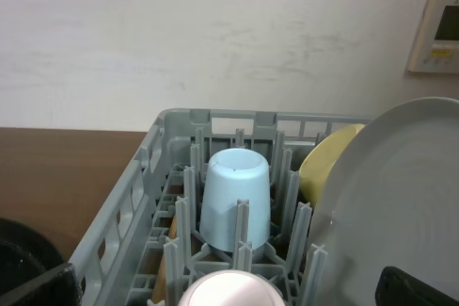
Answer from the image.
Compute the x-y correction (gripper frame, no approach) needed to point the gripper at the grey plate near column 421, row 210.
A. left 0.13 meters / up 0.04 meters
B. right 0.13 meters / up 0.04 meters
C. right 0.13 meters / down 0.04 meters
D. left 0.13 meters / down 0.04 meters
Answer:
C.
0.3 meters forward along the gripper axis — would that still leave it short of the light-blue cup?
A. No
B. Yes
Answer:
A.
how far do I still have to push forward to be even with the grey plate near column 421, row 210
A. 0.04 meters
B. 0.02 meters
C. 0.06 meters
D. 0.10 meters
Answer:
D.
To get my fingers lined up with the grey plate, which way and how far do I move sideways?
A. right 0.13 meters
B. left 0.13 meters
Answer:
A.
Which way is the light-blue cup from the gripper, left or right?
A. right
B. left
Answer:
A.
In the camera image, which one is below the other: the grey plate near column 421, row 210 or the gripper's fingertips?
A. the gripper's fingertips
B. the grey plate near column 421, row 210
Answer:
A.
